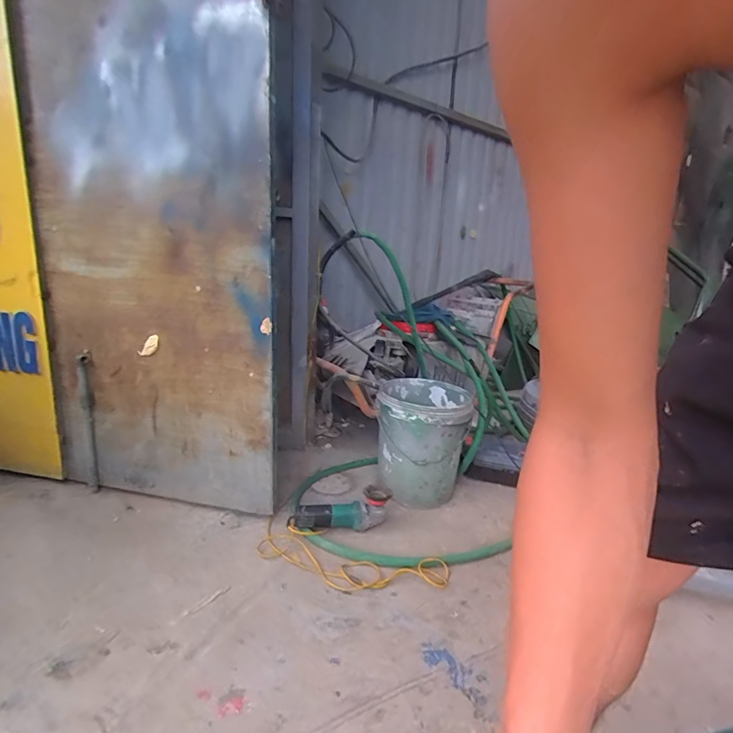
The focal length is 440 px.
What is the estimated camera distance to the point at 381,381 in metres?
1.795

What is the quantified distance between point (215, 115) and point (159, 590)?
3.711ft

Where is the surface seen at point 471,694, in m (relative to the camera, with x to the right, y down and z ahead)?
(0.192, 0.598, 0.799)

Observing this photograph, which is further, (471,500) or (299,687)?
(471,500)

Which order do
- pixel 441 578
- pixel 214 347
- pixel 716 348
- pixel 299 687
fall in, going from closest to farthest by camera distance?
pixel 716 348 < pixel 299 687 < pixel 441 578 < pixel 214 347

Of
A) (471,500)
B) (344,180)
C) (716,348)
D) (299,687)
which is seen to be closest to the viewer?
(716,348)

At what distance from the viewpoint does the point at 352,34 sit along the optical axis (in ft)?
5.524

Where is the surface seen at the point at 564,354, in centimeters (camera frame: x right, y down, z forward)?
(11.6, -0.7, 25.6)

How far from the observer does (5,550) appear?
108.8cm

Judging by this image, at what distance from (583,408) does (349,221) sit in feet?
6.120

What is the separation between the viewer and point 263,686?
796mm

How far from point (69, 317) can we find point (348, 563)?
1.049m

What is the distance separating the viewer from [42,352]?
4.332 feet

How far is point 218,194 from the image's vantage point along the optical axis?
3.665 ft

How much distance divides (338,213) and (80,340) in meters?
1.090

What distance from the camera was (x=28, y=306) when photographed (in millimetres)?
1289

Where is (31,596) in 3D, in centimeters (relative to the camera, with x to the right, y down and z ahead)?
(-73.0, 50.1, 95.3)

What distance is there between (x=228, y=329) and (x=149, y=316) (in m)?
0.246

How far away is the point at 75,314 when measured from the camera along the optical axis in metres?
1.258

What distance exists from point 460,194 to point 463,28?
2.577 ft

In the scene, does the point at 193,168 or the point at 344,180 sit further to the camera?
the point at 344,180

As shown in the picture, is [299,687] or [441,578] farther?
[441,578]

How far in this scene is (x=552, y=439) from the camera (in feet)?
0.950
